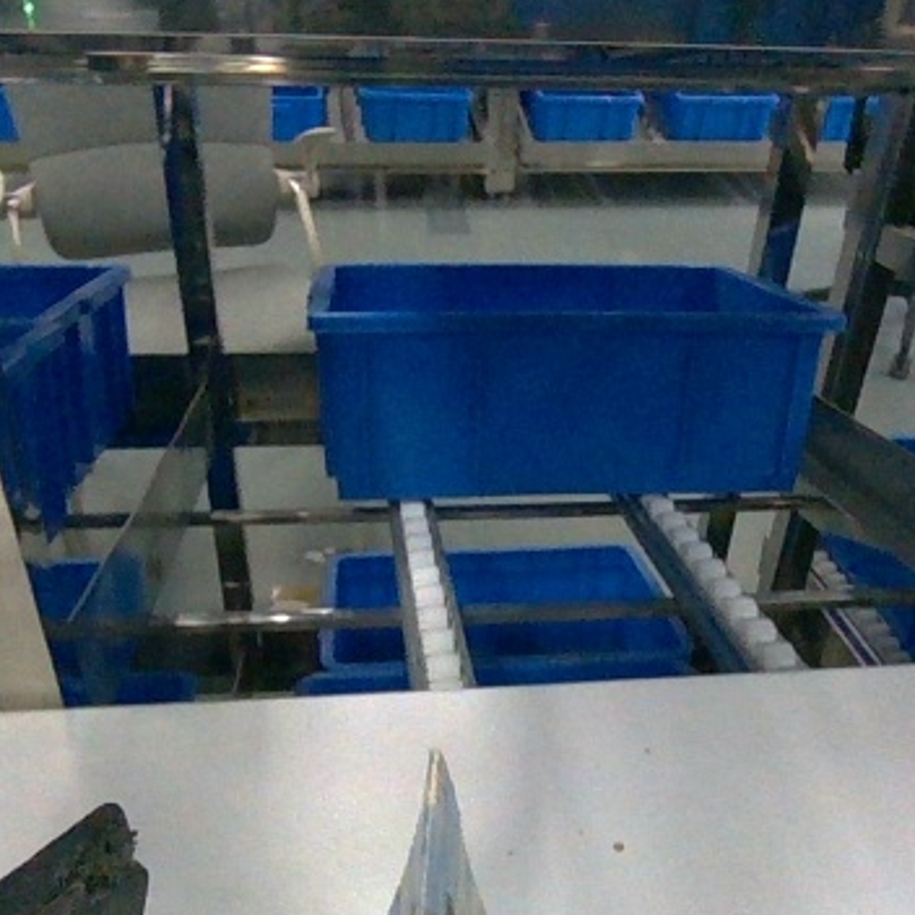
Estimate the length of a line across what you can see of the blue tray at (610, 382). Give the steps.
Real size ~ 43.6 cm
Opposite edges: (321, 382), (812, 382)
Size in the image = 812 - 321 = 491 px
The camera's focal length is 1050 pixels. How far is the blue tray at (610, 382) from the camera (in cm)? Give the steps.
Depth = focal length * real size / size in the image = 1050 * 43.6 / 491 = 93.2 cm
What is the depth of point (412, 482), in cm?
94.1
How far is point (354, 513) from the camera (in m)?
1.02
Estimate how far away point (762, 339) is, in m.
0.92
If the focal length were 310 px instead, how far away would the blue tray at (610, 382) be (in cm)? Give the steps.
Depth = focal length * real size / size in the image = 310 * 43.6 / 491 = 27.5 cm
